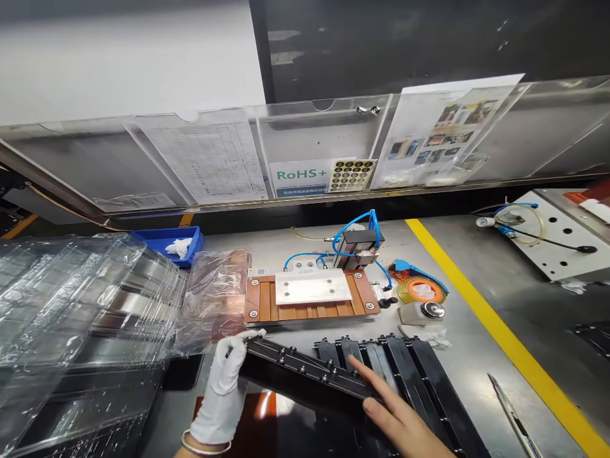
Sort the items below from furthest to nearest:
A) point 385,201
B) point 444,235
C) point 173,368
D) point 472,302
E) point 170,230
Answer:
1. point 385,201
2. point 444,235
3. point 170,230
4. point 472,302
5. point 173,368

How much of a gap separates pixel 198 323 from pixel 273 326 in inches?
7.35

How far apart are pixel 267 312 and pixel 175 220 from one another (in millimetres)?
1929

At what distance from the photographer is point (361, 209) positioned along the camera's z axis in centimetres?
215.4

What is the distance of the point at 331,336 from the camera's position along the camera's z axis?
1.646 feet

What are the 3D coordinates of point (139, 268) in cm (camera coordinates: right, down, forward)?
(-35.7, 11.3, 40.5)

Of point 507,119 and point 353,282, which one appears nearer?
point 353,282

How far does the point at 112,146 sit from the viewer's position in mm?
394

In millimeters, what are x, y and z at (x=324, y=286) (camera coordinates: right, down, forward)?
(43, 175, 469)

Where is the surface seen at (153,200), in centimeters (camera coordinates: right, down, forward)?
(-43.3, -11.0, 54.3)

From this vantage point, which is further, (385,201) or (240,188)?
(385,201)

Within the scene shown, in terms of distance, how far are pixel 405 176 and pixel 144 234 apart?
87.0cm

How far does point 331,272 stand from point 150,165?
548mm

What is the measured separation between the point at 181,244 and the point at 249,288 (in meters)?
0.30

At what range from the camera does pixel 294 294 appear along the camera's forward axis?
0.45 m

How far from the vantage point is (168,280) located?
18.65 inches

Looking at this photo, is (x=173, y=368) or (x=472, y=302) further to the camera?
(x=472, y=302)

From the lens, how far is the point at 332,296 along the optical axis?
1.486ft

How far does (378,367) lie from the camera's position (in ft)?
1.31

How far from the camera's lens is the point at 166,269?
0.47 metres

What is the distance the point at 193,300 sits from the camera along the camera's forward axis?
513mm

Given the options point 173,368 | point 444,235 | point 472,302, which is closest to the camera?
point 173,368

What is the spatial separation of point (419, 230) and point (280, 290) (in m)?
0.58
